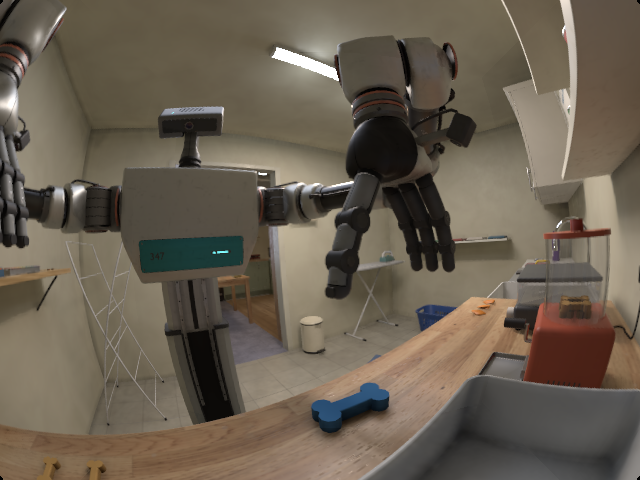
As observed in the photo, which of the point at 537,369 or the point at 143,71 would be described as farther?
the point at 143,71

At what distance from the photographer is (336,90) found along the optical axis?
1.667m

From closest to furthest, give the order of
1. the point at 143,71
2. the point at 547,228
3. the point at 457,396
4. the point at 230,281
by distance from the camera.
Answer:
the point at 457,396 < the point at 143,71 < the point at 547,228 < the point at 230,281

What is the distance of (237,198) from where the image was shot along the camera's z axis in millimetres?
575

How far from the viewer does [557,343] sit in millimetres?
186

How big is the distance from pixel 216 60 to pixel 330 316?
282.3cm

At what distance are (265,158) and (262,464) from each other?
2.597 meters

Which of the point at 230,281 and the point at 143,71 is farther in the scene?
the point at 230,281

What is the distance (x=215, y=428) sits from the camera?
0.844 feet

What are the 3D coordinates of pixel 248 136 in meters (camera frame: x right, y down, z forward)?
(-0.773, -1.119, 2.347)

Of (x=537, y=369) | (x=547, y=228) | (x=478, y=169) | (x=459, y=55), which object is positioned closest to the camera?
(x=537, y=369)

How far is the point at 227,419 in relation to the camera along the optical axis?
0.284 metres

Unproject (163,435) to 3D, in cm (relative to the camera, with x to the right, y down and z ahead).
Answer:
(-23.0, 28.8, 21.3)

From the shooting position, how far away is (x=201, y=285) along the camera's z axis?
0.686 meters

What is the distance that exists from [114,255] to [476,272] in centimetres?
381.2

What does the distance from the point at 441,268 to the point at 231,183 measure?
9.815ft

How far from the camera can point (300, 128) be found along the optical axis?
231.8 cm

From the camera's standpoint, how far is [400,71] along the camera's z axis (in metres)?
0.198

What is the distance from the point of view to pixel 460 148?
99.09 inches

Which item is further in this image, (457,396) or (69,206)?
(69,206)

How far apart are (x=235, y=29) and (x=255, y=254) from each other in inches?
218.89

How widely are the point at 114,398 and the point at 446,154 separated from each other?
4.432m

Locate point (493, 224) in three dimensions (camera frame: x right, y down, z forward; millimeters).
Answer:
(2010, -180, 2266)
